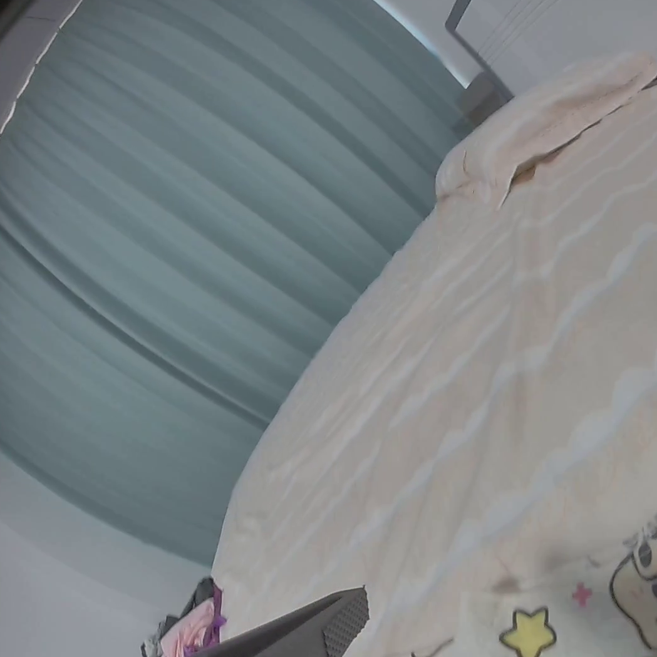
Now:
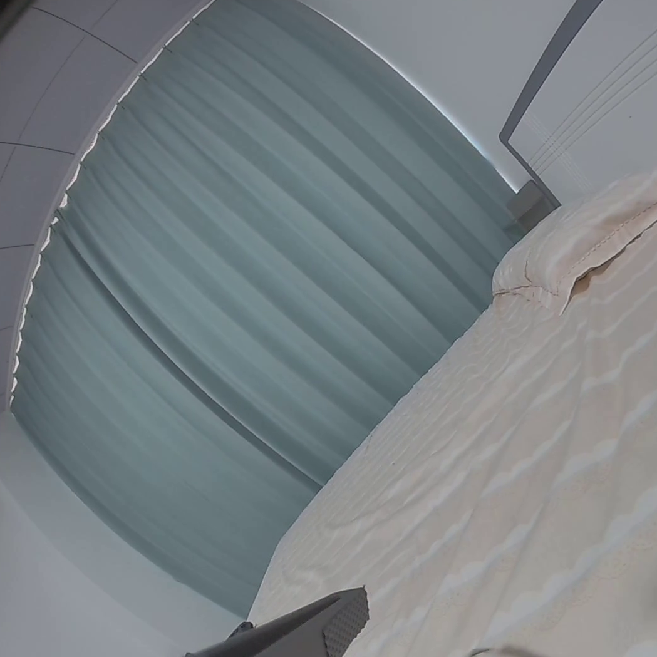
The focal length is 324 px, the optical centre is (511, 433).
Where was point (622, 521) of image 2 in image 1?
[544, 458]
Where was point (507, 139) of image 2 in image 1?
[454, 27]
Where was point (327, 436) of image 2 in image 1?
[269, 370]
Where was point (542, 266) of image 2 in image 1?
[480, 155]
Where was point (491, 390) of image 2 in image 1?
[417, 299]
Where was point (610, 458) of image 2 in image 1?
[535, 370]
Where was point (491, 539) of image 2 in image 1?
[397, 478]
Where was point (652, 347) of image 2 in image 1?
[600, 230]
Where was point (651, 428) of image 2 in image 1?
[590, 329]
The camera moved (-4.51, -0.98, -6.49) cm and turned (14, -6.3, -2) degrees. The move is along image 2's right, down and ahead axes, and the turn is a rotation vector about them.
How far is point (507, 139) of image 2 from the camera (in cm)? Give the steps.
Match in image 1: (454, 27)
Lens distortion: too large to triangulate
Depth by eye ≈ 90.7 cm
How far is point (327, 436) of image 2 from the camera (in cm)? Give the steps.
Match in image 1: (269, 370)
Lens distortion: too large to triangulate
Depth by eye ≈ 151.8 cm
